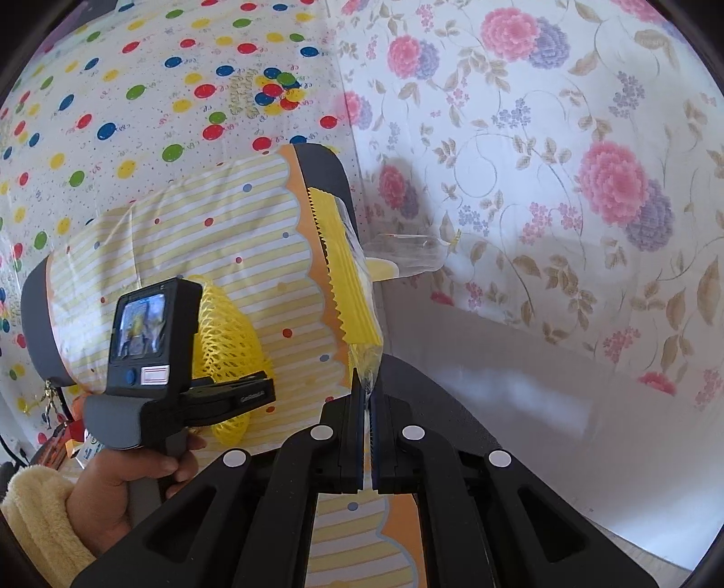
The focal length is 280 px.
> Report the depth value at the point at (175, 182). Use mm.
353 mm
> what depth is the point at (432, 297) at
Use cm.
65.7 cm
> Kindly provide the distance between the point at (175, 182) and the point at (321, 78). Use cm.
50.6 cm
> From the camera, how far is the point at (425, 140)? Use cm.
48.0 cm
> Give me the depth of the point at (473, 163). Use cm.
41.2 cm
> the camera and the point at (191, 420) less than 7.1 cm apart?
no
